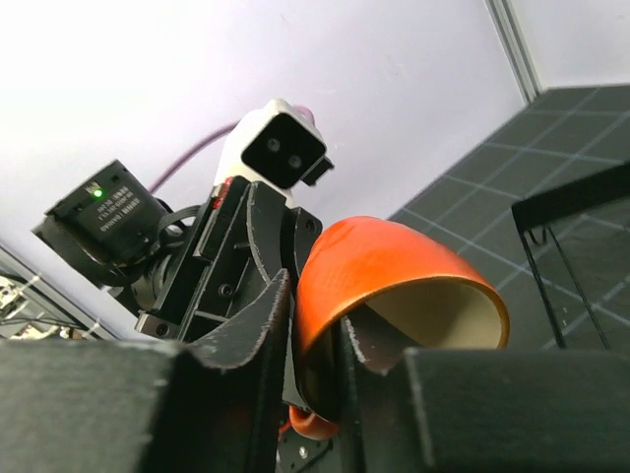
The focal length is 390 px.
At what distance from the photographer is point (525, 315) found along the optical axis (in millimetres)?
441

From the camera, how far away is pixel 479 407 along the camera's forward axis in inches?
1.23

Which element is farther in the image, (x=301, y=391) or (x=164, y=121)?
(x=164, y=121)

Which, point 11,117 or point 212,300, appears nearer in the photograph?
point 212,300

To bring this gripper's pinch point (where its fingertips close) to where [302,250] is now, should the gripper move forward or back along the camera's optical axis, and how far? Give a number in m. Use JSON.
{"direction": "forward", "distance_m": 0.060}

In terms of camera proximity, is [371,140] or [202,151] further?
[371,140]

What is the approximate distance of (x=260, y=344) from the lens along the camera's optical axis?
8.0cm

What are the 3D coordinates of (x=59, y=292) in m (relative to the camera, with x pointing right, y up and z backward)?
(-0.461, -0.101, -0.685)

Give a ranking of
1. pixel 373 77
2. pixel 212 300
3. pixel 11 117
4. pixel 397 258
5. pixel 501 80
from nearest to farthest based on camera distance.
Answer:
pixel 397 258 < pixel 212 300 < pixel 11 117 < pixel 373 77 < pixel 501 80

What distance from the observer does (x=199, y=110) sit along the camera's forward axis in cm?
66.9

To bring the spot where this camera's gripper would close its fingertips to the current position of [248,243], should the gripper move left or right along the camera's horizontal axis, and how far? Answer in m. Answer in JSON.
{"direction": "left", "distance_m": 0.032}

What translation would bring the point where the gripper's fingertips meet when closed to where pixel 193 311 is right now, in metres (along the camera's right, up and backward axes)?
(-0.056, -0.018, -0.034)

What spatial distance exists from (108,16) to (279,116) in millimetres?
553

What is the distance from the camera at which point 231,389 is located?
0.160 feet

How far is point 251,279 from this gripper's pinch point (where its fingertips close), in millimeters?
44

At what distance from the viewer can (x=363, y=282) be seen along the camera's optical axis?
99 millimetres

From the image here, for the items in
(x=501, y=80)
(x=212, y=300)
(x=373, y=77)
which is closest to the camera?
(x=212, y=300)

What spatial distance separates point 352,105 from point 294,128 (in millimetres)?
562

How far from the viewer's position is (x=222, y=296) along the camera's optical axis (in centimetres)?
19.0

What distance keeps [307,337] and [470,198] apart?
63.8cm

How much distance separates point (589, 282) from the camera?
42.4 cm

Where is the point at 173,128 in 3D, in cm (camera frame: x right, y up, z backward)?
(-24.7, 18.6, -66.5)

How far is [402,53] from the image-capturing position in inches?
29.31

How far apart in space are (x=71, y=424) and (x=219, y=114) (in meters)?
0.71

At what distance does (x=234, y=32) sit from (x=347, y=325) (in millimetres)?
682

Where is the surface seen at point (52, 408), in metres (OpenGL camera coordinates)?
(-0.021, -0.014, -0.031)

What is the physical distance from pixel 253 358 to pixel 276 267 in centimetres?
11.2
